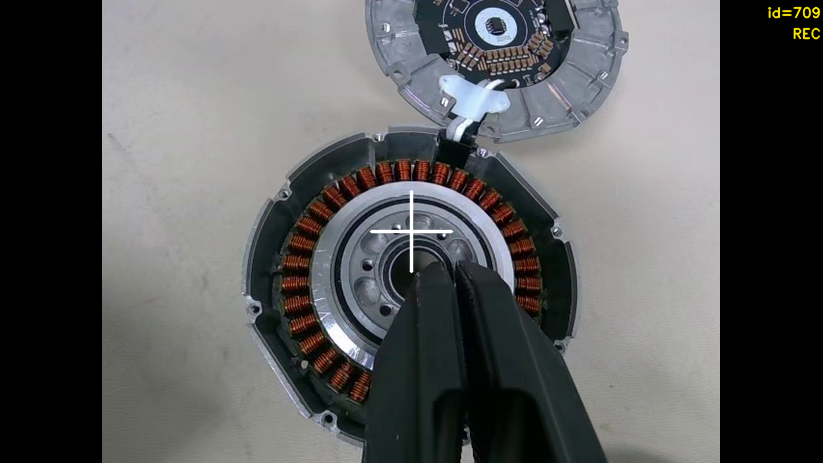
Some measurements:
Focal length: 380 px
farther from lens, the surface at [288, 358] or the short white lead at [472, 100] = short white lead at [472, 100]
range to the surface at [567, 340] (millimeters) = 104
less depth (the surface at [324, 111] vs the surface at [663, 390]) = surface at [663, 390]
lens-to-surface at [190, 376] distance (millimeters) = 119
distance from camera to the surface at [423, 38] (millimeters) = 130
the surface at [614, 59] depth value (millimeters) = 137
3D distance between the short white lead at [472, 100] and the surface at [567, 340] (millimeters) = 79
